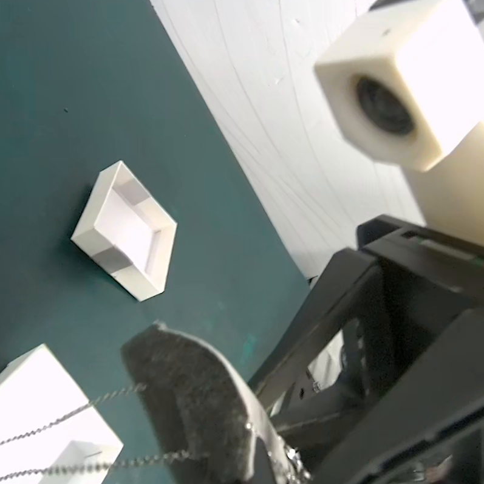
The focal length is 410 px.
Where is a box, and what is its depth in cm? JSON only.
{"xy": [127, 208], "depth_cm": 35.1}
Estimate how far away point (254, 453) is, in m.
0.090
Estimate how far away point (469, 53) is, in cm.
8.9
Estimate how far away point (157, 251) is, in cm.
35.3
